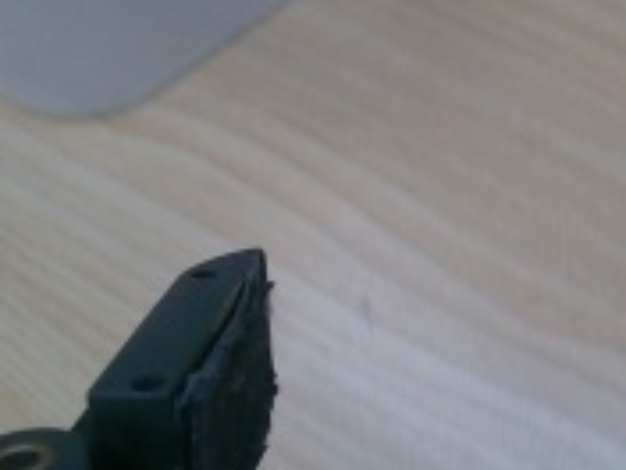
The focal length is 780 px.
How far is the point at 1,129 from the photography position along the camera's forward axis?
232 mm

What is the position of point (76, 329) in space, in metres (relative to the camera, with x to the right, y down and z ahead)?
(-0.055, 0.022, 0.190)

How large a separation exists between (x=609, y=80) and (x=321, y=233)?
11.3cm

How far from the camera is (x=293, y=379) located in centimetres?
17.9

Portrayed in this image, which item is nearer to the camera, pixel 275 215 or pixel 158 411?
pixel 158 411

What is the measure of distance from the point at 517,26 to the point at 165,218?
5.42 inches

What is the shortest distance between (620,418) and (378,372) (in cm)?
5.7

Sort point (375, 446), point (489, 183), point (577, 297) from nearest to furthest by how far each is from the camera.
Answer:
point (375, 446) < point (577, 297) < point (489, 183)

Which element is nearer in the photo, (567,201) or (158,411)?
(158,411)

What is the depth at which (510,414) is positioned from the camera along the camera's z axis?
0.562ft

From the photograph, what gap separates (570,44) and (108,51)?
14.7 centimetres

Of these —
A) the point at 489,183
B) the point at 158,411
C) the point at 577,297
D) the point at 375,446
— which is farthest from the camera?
the point at 489,183

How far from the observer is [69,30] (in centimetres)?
21.8

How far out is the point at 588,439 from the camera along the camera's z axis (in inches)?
6.57

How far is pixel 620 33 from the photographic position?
0.259 metres

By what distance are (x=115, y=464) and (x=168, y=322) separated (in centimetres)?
1.7

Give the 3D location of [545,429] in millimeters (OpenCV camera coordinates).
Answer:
(53, 44, 169)

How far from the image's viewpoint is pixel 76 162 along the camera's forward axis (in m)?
0.224

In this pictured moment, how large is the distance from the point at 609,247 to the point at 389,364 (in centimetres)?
7.0

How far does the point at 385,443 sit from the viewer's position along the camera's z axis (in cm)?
16.8

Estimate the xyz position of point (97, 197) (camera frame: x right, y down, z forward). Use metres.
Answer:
(-0.056, -0.010, 0.215)

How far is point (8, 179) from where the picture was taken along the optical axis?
22.1 cm

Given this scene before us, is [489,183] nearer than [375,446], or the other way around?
[375,446]
